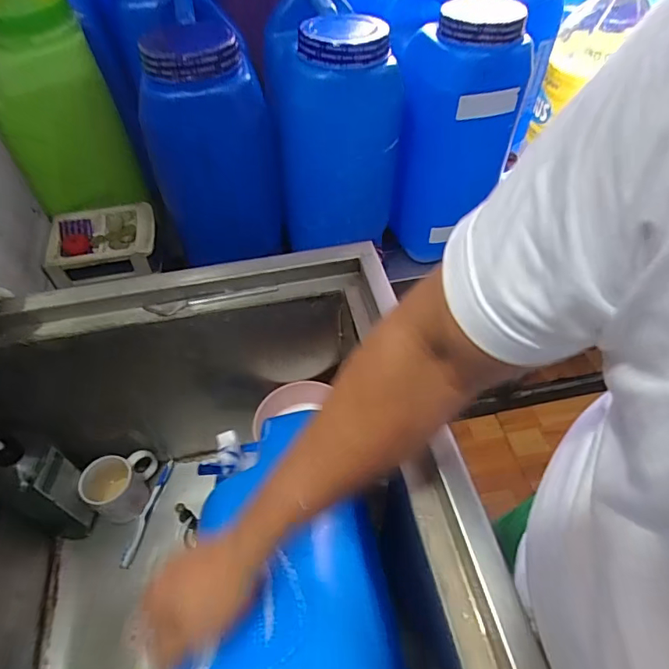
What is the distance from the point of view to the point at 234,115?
0.630m

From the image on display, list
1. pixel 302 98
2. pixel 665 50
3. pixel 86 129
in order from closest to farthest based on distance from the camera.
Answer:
1. pixel 665 50
2. pixel 302 98
3. pixel 86 129

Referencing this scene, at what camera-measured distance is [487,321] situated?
268mm

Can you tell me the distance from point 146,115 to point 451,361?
1.671 feet

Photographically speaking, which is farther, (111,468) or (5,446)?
(111,468)

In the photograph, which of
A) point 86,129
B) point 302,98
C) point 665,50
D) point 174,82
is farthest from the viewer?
point 86,129

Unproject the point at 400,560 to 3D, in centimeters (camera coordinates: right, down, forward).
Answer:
(10.3, 35.2, 73.4)

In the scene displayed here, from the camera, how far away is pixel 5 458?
0.619 m

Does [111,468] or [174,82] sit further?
[111,468]

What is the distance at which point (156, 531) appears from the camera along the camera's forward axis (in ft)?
2.547

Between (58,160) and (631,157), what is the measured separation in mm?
798

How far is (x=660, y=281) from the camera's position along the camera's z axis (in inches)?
7.30

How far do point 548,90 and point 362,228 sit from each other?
462mm

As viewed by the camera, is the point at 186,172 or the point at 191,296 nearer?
the point at 191,296

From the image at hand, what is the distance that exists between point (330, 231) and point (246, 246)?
148 millimetres

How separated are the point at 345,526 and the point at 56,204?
69.6 centimetres

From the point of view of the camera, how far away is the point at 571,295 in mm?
222

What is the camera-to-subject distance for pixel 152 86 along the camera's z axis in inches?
22.76

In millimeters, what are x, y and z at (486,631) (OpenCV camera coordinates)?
(121, 235, 373)

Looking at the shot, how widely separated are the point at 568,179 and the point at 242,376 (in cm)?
78.3

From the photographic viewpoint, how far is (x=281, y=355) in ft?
2.344

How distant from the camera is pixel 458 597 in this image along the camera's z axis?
1.281 ft

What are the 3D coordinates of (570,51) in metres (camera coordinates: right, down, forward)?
(0.468, -0.561, 0.935)
